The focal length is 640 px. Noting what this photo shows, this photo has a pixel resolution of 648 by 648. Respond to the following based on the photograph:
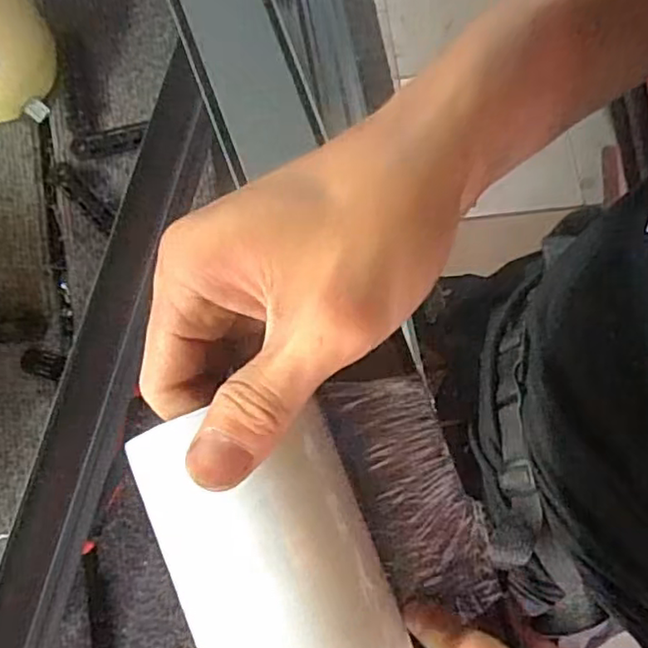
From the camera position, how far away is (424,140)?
0.192m

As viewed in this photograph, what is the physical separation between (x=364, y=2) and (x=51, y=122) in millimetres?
256

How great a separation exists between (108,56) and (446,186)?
1.267 feet

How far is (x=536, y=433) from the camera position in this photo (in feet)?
1.203

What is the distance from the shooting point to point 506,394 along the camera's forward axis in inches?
15.99

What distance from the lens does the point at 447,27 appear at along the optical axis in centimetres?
178.4

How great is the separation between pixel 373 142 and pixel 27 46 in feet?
1.143

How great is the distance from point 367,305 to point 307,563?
87 mm

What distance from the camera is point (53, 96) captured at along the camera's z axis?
1.537 feet

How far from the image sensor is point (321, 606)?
194 millimetres

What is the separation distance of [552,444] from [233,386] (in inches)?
9.06

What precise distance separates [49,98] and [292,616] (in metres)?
0.419

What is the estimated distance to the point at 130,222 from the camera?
1.450 ft

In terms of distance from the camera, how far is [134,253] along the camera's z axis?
0.442 metres

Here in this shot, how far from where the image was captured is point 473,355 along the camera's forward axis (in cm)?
45.6

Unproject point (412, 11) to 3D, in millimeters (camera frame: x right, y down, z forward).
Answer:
(223, -786, 1722)

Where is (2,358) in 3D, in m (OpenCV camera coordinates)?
(-0.216, 0.025, 0.422)

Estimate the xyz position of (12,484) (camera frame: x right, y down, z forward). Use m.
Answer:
(-0.202, 0.106, 0.400)
